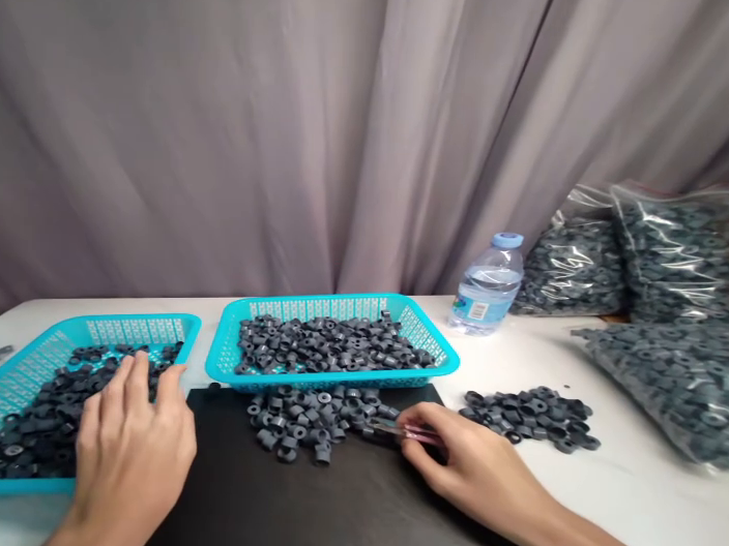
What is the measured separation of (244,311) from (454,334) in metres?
0.319

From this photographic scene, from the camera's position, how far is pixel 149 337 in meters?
0.418

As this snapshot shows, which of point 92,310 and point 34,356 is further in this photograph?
point 92,310

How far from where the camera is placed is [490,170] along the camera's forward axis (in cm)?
50.8

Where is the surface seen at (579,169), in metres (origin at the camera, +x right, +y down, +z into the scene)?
(0.276, -0.180, 0.530)

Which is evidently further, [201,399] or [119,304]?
[119,304]

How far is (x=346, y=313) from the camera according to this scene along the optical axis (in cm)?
51.6

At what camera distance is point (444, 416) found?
0.298 m

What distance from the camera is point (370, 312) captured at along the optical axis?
1.724 ft

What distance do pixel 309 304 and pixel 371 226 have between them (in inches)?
7.27

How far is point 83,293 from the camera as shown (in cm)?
53.2

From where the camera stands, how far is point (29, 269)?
480mm

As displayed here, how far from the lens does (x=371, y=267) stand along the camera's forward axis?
1.922ft

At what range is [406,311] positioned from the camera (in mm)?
503

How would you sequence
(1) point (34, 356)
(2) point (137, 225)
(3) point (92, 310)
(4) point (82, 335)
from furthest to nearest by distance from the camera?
(3) point (92, 310)
(2) point (137, 225)
(4) point (82, 335)
(1) point (34, 356)

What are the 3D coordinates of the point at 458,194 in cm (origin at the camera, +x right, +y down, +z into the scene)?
(12.9, -14.8, 53.1)

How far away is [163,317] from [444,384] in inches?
15.42

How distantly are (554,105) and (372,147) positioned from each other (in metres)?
0.209

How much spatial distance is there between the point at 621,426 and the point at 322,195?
493 millimetres

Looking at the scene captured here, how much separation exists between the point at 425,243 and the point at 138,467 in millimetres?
536

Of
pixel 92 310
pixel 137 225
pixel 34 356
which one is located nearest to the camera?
pixel 34 356

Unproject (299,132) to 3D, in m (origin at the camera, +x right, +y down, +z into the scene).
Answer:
(-0.084, -0.234, 0.429)

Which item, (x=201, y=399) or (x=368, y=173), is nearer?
(x=201, y=399)
